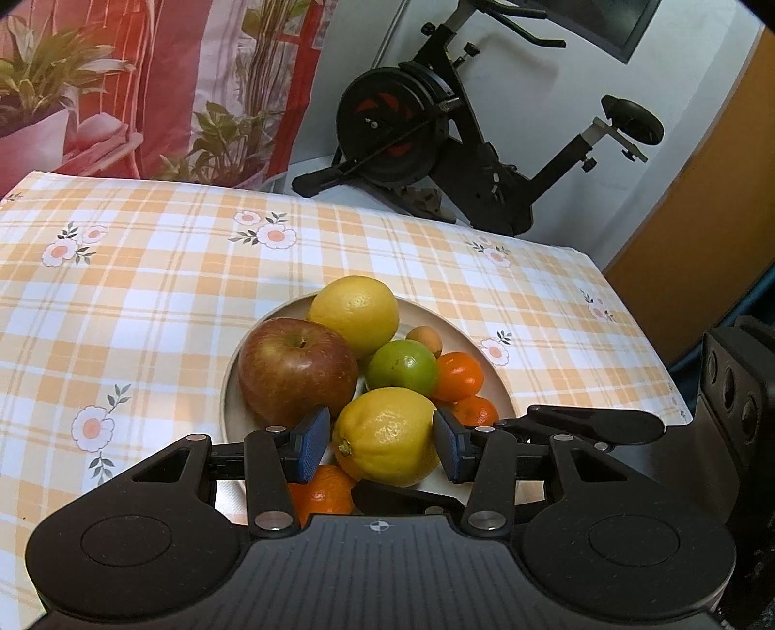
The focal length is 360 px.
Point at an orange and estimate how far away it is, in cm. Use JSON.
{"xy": [461, 377], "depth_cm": 24.2}
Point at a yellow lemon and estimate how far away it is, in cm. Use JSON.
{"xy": [383, 434], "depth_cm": 15.3}
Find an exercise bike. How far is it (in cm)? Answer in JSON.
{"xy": [394, 114], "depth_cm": 112.2}
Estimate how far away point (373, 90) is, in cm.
111.7
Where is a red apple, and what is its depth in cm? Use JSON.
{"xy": [294, 366], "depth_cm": 17.2}
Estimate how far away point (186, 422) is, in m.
0.190
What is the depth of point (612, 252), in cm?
114.6
